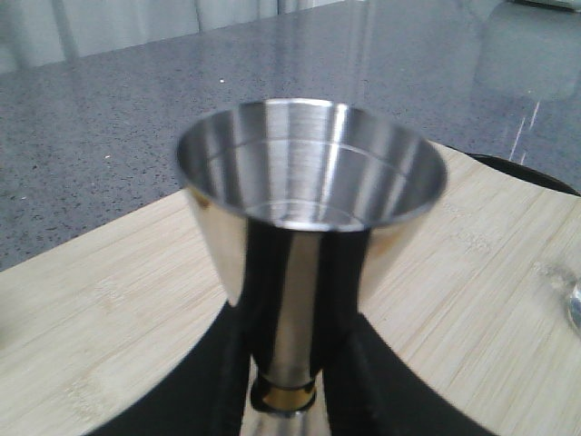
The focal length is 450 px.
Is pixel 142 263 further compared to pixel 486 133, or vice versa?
pixel 486 133

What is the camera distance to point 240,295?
80mm

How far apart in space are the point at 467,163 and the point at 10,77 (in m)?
0.436

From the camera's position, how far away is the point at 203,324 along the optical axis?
0.188 metres

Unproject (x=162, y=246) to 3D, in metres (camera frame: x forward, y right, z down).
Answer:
(0.228, -0.066, 0.024)

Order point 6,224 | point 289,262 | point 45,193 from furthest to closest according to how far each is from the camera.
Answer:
point 45,193
point 6,224
point 289,262

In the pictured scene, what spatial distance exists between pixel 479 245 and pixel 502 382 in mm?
84

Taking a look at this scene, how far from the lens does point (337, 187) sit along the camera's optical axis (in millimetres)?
110

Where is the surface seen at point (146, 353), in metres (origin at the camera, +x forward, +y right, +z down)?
(0.175, -0.056, 0.060)

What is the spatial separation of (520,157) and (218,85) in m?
0.287

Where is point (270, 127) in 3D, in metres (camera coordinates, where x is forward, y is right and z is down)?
(0.105, -0.005, -0.017)

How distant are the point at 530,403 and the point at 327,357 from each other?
0.116 metres

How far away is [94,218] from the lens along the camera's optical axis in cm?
27.2

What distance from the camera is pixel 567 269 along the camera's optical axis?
22.8 cm

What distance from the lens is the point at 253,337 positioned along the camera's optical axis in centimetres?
9.0

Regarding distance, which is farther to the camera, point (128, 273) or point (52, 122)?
point (52, 122)

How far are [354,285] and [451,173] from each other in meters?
0.248

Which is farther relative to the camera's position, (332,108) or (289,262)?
(332,108)

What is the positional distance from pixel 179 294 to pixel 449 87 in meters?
0.390

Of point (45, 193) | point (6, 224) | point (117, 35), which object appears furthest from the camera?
point (117, 35)

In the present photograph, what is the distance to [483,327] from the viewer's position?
19.5cm

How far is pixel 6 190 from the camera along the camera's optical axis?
11.50 inches

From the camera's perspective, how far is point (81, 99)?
0.414m
